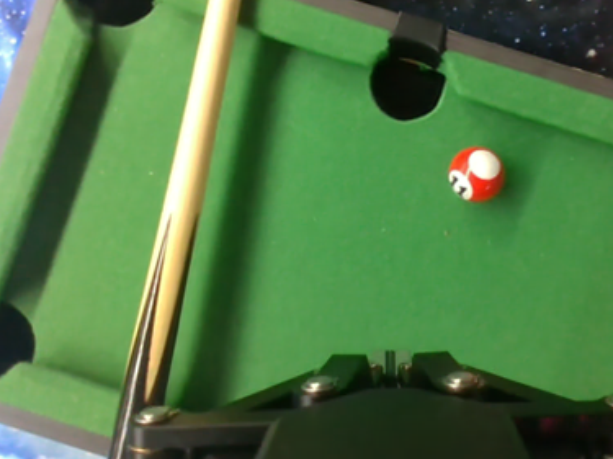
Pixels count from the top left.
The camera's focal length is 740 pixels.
[request] Suppose a caption reads 'the cue appears on the right side of the pool ball'. Is the caption in error?
[reply] yes
[request] From the camera's view, which of right or left makes the statement 'the pool ball lies to the ___ of the cue' true?
[reply] right
